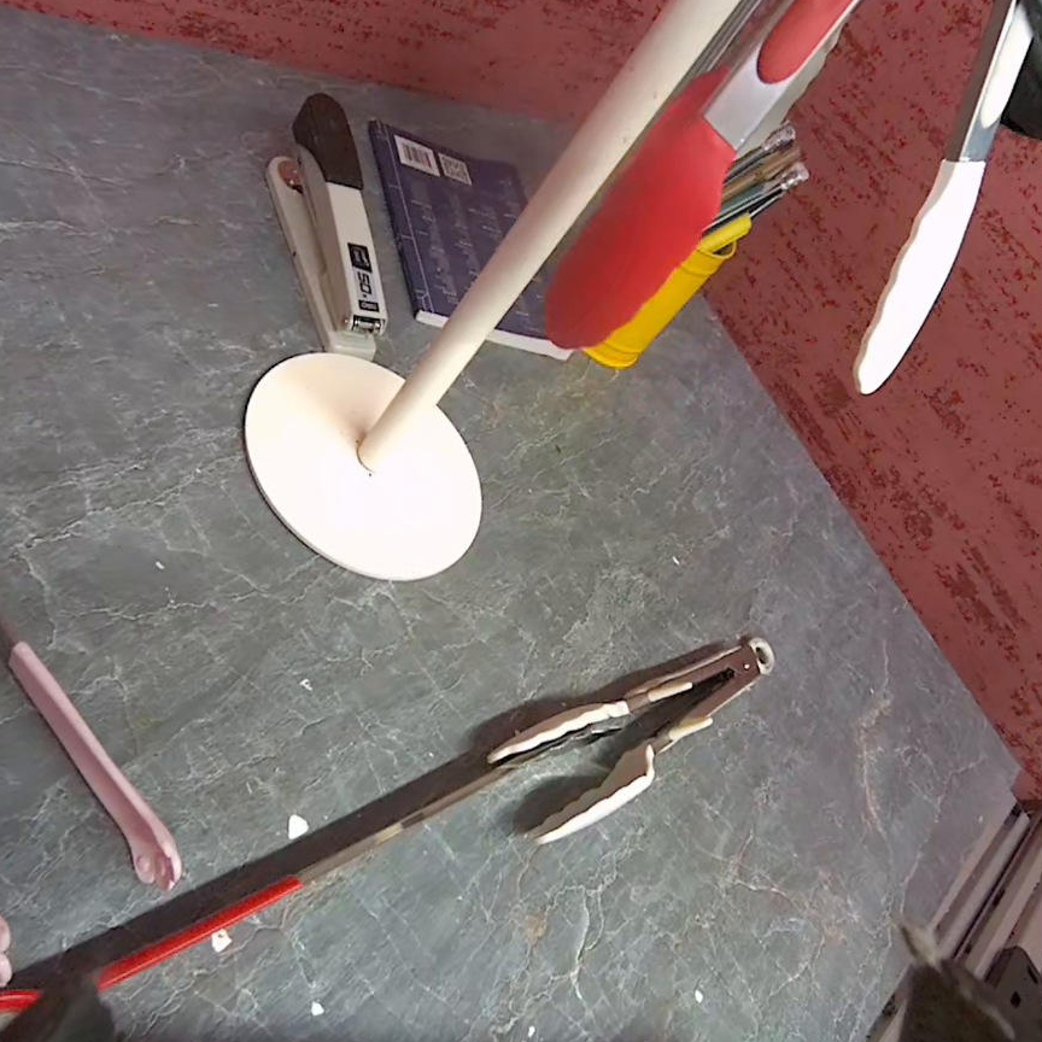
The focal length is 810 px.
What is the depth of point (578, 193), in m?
0.322
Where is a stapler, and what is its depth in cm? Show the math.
Location: (314, 179)
Opposite edges: (299, 111), (361, 357)
Span in the image = √((361 - 299)² + (357 - 111)²) = 254 px
Actual span ≈ 14.7 cm
Distance from the camera = focal length × actual span / span in the image = 810 × 14.7 / 254 = 46.9 cm
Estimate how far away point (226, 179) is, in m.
0.502
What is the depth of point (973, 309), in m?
0.694
